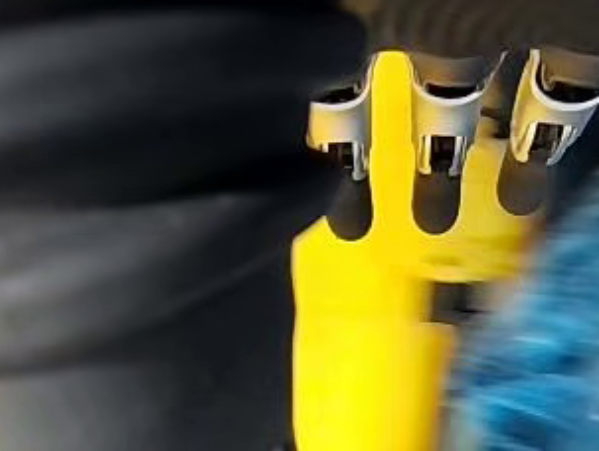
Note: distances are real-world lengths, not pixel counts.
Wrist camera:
how far is it pixel (22, 36) to pixel (24, 444)
Use a full sentence. -> The Euclidean distance from pixel (22, 36) to pixel (24, 444) measures 3.6 cm.
What is the direct line distance between pixel (435, 145) and pixel (216, 58)? Use a full sentence. -> The vector from pixel (435, 145) to pixel (216, 58) has a length of 10.9 cm.
Please report the distance between the lens and pixel (216, 58). Use a full sentence. -> From where the picture was taken, pixel (216, 58) is about 5.1 cm away.
which of pixel (435, 145) and pixel (22, 36) does the camera see from farther away
Use a full sentence. -> Out of pixel (435, 145) and pixel (22, 36), the one further from the camera is pixel (435, 145).
How far would I have to move to get from pixel (155, 80) to pixel (224, 283) in a straight line? Use a full sentence. -> The segment joining pixel (155, 80) and pixel (224, 283) has a length of 2.0 cm.
Let me know the depth of pixel (115, 366). Use a full sentence. -> Along the camera's viewing axis, pixel (115, 366) is 5.7 cm out.
Estimate how far from the lens pixel (24, 444) is. Use a full sentence. -> The camera is separated from pixel (24, 444) by 5.9 cm.
So how far away from us is pixel (155, 80) in this picture? Use a full sentence. -> Pixel (155, 80) sits 5.0 cm from the camera.
